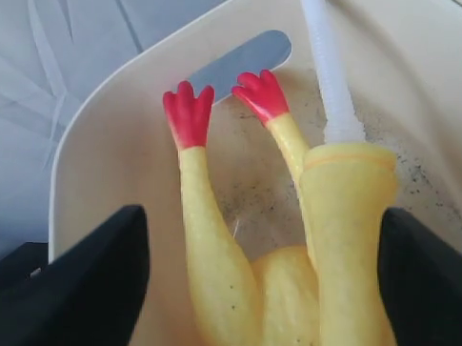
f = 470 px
What is the fingertip distance to the yellow rubber chicken near (264,311)? A rough figure will do. Reply in plain English. 92 millimeters in a straight line.
